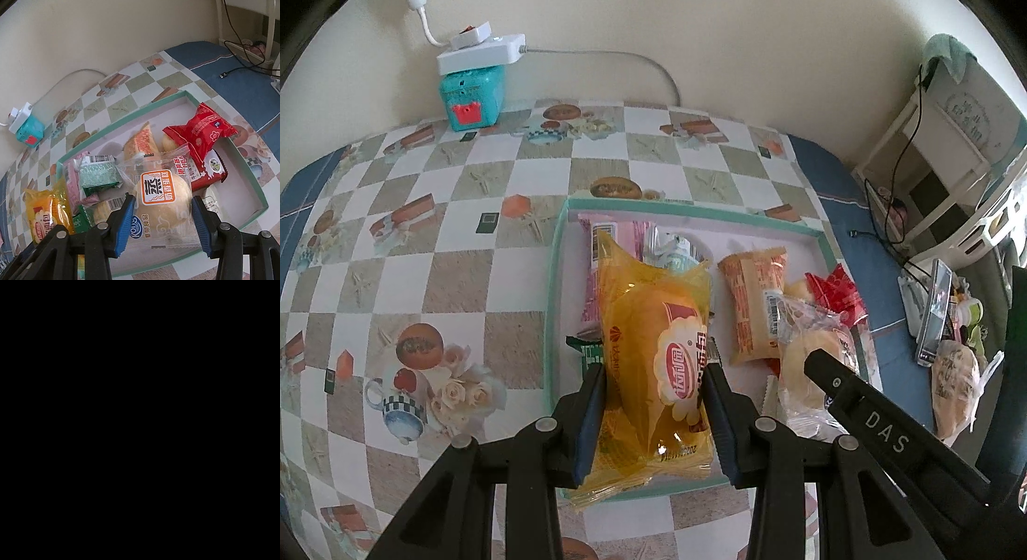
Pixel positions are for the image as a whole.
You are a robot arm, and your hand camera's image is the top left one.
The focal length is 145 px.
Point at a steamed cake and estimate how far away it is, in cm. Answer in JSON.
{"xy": [163, 194], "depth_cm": 11.2}
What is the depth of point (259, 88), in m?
0.245
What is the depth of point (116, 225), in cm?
8.0
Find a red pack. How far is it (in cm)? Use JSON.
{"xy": [201, 130], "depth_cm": 16.3}
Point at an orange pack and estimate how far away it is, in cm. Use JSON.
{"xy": [142, 140], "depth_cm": 19.0}
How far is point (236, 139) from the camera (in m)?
0.213
